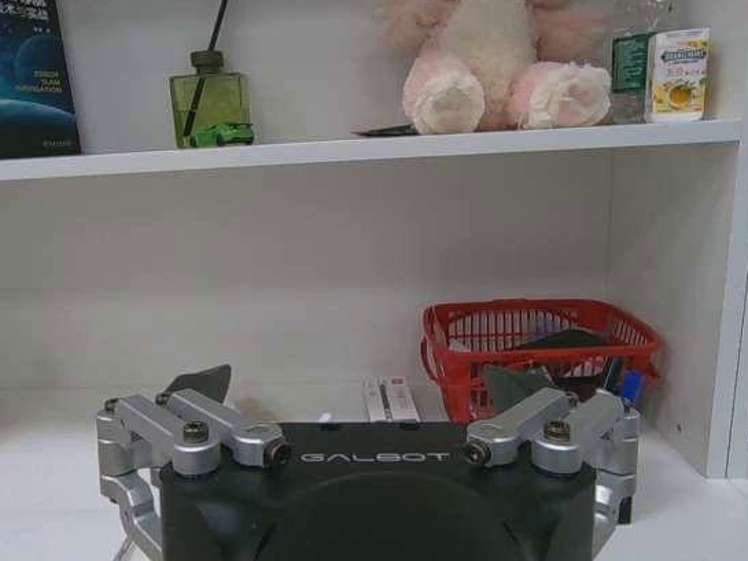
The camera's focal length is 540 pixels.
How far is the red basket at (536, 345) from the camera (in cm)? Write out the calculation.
Actual span ≈ 26.4 cm
Edge pixels: (426, 370), (640, 322)
Apparent span = √((640 - 426)² + (370 - 322)²) = 219 px
Depth = focal length · actual span / apparent span = 540 · 26.4 / 219 = 65.1 cm
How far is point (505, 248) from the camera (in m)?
0.695
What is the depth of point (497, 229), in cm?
69.1
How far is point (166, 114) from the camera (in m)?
0.680
